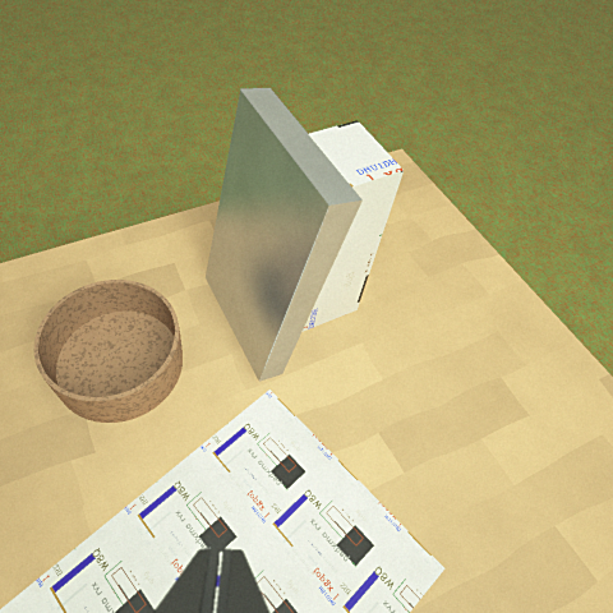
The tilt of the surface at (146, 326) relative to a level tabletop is 0 degrees.
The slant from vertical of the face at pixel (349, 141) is 90 degrees.
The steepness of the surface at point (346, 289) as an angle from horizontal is 90 degrees.
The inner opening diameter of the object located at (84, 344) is 12.2 cm.
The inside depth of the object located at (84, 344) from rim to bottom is 4.8 cm.
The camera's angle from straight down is 35 degrees.
